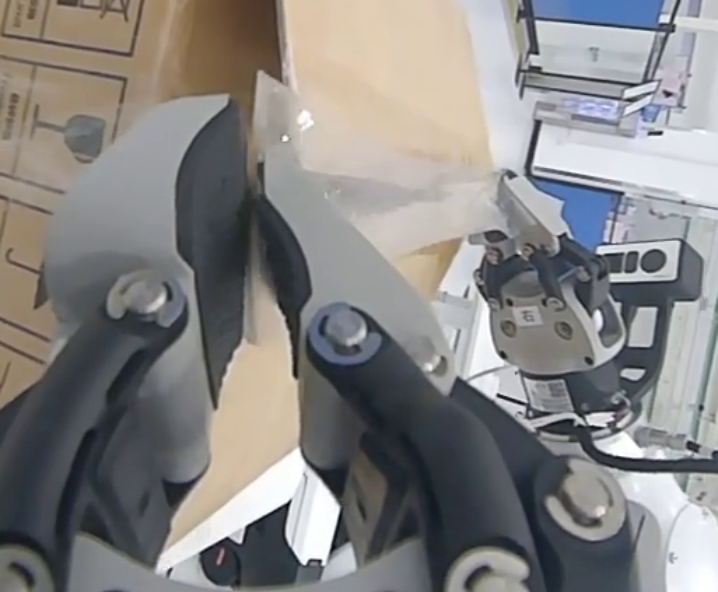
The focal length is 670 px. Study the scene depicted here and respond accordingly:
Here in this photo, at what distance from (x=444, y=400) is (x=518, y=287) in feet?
1.247

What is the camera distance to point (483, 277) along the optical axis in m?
0.473

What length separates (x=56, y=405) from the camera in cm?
7.7

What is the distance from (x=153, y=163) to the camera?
0.331 feet

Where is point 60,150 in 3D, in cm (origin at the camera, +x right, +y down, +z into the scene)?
(-7.8, -3.7, 16.4)

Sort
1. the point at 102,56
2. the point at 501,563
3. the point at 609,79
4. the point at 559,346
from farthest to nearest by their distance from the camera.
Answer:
1. the point at 609,79
2. the point at 559,346
3. the point at 102,56
4. the point at 501,563

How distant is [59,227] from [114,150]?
0.051ft

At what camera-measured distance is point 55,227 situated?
0.097 meters

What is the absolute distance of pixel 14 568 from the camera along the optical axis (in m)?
0.063

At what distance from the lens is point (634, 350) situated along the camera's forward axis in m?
0.495

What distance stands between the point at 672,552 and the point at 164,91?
1.377 feet

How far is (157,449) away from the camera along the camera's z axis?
3.71 inches

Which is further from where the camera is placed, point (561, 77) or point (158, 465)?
point (561, 77)

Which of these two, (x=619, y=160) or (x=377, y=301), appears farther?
(x=619, y=160)

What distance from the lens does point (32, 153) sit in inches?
6.57

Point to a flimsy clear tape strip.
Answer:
(381, 186)

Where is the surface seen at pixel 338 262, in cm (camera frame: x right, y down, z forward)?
(-0.3, -0.5, 10.5)

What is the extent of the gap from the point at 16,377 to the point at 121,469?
112 mm
